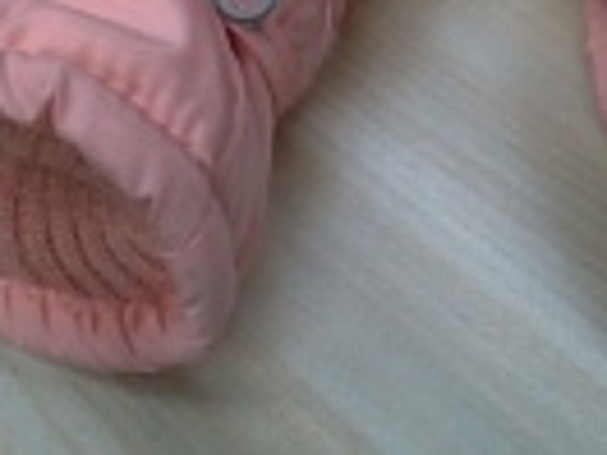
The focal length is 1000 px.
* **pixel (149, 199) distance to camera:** 97mm.
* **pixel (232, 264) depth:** 113mm.
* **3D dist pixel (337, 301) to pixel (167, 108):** 56mm.
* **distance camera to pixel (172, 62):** 107mm.
